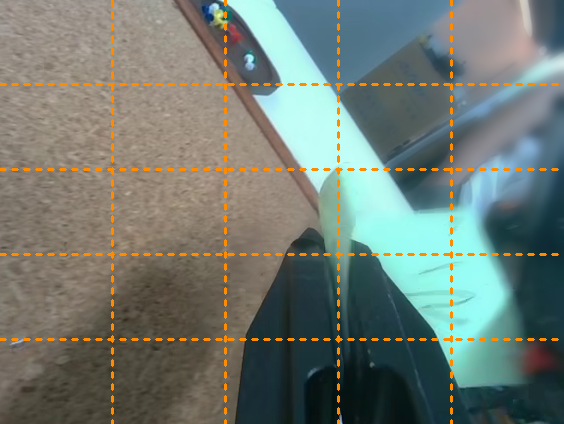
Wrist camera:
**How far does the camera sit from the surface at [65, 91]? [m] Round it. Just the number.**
0.14

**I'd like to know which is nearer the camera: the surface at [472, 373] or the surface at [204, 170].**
surface at [472, 373]

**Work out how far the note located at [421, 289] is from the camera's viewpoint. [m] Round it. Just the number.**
0.11

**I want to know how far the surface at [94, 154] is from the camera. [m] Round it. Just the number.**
0.14

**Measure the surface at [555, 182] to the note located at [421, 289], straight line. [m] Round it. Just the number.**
0.07

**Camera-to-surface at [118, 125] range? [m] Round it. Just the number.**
0.15

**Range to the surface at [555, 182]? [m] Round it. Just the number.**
0.13

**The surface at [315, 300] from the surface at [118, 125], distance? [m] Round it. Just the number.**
0.12

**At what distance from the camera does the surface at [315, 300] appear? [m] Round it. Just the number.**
0.07

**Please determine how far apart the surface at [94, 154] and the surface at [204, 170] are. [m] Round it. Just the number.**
0.06

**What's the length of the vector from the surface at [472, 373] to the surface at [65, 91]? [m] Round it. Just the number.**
0.16

